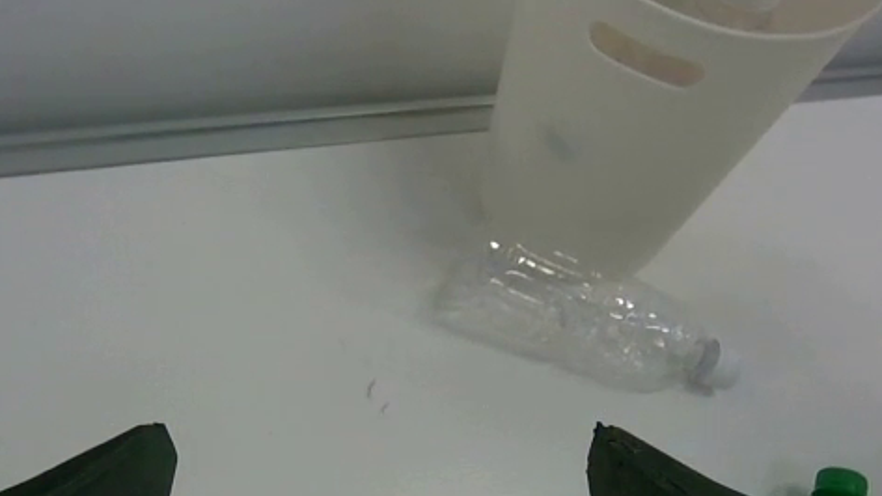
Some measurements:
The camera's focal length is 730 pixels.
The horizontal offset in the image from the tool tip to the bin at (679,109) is 15.2 cm right.
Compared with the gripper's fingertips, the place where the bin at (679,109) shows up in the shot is higher.
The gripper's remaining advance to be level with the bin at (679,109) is 25.8 cm.
